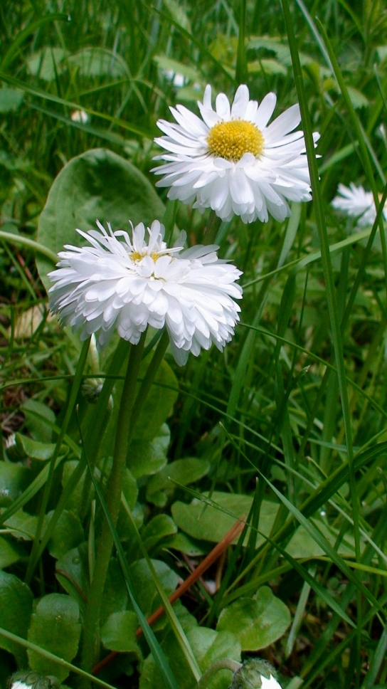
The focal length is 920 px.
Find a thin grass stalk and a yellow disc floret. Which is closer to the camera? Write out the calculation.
Thin grass stalk: at (326, 279), depth: about 18.3 cm
Yellow disc floret: at (235, 139), depth: about 21.2 cm
Depths: 18.3 < 21.2
Answer: thin grass stalk
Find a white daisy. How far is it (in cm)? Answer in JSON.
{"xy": [146, 290], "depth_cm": 16.8}
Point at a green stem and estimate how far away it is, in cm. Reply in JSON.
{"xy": [113, 509], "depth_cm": 18.6}
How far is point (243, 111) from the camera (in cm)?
22.5
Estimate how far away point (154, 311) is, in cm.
16.3
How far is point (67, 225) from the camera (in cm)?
27.4
